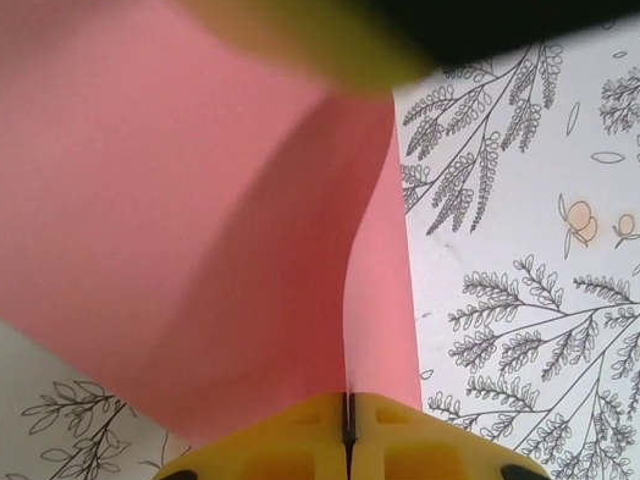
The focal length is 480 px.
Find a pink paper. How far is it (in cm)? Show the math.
Location: (158, 194)
Edge pixels: (181, 14), (181, 436)
Apparent size = 436 - 14 = 422 px
Real size ≈ 9.4 cm
Distance from the camera = focal length · real size / apparent size = 480 · 9.4 / 422 = 10.7 cm
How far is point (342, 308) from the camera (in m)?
0.119
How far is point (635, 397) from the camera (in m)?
0.159
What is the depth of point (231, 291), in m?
0.110
